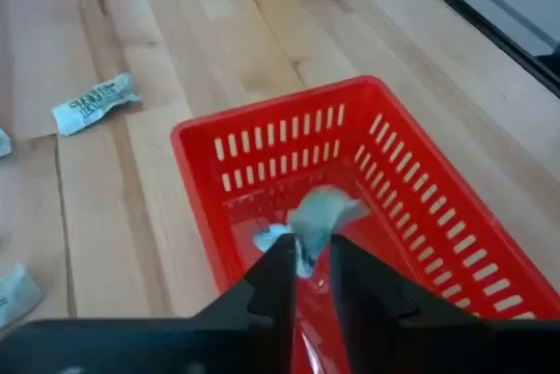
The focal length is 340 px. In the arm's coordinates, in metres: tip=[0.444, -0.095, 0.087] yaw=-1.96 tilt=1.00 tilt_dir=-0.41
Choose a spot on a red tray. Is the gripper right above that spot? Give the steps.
Red tray: pixel (336, 135)
Spot straight below the gripper: (299, 317)
Gap right in the image ~ 0.023 m
Gap up in the image ~ 0.096 m
Image right, in the arm's axes = (cos(yaw), sin(yaw)) = (cos(-1.96), sin(-1.96)) = (-0.379, -0.925)
Image up, in the arm's axes = (-sin(yaw), cos(yaw)) = (0.925, -0.379)
Move = gap right * image right + gap up * image up = 0.023 * (-0.379, -0.925) + 0.096 * (0.925, -0.379) = (0.080, -0.058) m
Target = tip + move = (0.444, -0.095) + (0.080, -0.058) = (0.524, -0.153) m
Length of the move = sqrt(0.080**2 + (-0.058)**2) = 0.099 m
Lined up (within 0.02 m)? 0.099 >= 0.02, so no
